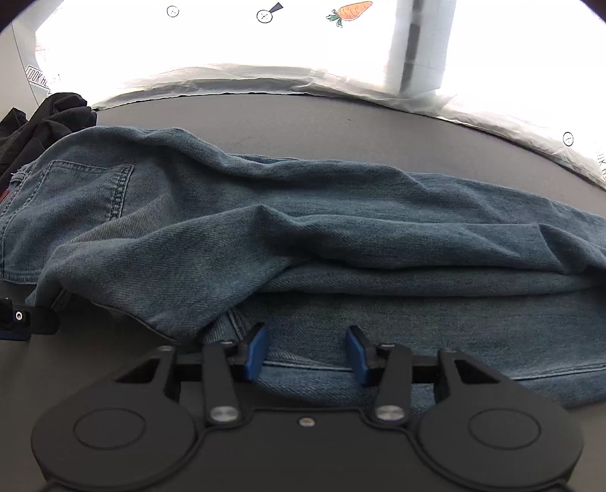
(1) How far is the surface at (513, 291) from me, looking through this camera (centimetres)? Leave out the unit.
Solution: 17.4
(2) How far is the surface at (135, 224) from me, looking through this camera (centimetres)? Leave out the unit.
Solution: 16.9
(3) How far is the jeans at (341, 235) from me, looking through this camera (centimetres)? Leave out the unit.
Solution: 16.7
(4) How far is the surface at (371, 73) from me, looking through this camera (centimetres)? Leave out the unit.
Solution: 36.4
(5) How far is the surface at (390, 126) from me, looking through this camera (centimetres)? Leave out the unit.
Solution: 33.6
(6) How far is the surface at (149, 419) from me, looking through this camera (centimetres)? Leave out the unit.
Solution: 4.8
